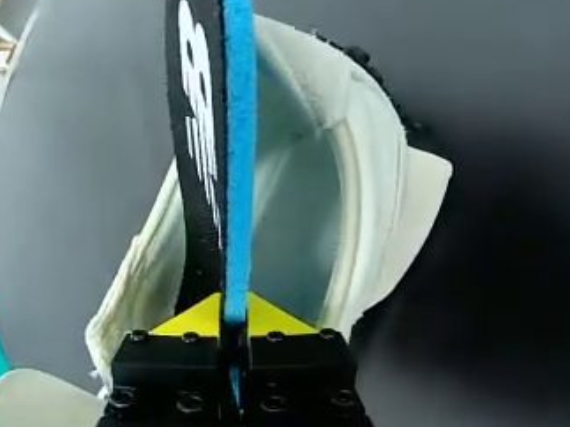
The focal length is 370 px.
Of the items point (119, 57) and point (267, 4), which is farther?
point (119, 57)

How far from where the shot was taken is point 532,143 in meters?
0.143

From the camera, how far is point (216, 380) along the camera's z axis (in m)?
0.077

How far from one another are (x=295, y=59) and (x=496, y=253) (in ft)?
0.411

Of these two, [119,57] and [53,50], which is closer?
[119,57]

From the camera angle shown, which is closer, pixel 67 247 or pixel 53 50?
pixel 67 247

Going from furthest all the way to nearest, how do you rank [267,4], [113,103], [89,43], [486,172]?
1. [89,43]
2. [113,103]
3. [267,4]
4. [486,172]

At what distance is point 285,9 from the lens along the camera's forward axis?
0.226 m

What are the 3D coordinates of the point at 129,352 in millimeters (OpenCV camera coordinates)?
(-34, 33, 76)

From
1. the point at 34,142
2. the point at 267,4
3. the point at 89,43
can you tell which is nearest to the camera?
the point at 267,4

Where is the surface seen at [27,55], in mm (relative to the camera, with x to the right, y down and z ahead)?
(-488, -288, 537)

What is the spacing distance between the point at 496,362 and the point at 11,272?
53.7 cm

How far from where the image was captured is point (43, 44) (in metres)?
0.493

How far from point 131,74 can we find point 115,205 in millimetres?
126

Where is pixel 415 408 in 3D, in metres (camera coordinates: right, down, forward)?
(0.065, 0.095, 0.155)

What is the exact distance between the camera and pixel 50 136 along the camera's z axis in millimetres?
392

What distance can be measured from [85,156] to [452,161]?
0.327 metres

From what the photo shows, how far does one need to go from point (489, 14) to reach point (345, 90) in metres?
0.132

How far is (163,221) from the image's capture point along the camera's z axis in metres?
0.139

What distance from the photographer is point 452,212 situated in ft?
0.529

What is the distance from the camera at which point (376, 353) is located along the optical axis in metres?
0.170

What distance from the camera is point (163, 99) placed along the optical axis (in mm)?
278

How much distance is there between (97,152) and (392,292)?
0.944 ft
